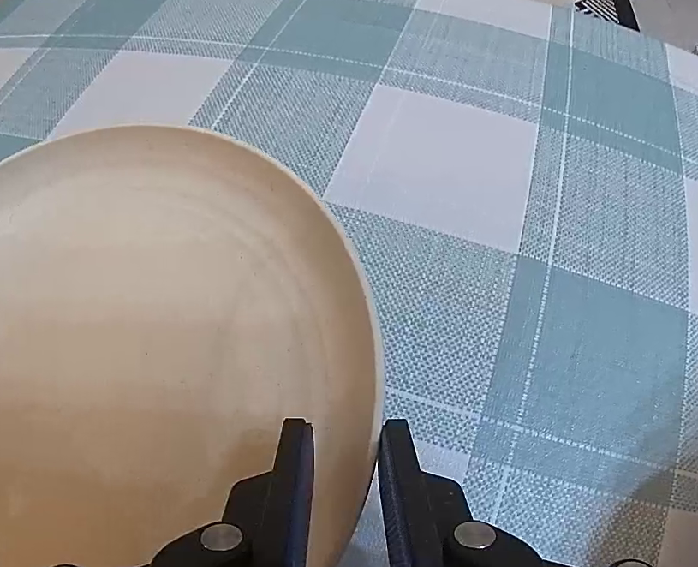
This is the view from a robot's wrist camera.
is the spot at pixel (696, 453) more distant from the lens than the spot at pixel (533, 120)
(yes/no)
No
depth of the spot at pixel (418, 60)
(in cm)
I'd estimate 26.9 cm.
how far away is the spot at pixel (7, 522) from the camera in this shot
(in cm)
I'd estimate 14.5 cm.
Measure the spot at pixel (23, 181) to the spot at pixel (533, 120), straight line. (in cm)
My estimate is 24.3 cm.
Give an estimate of the distance between the spot at pixel (696, 453) and the spot at pixel (1, 213). (in cm)
Around 30.5 cm, point to point.
what is distance of the spot at pixel (23, 181) to the camera
(in cm)
About 19.3 cm from the camera.
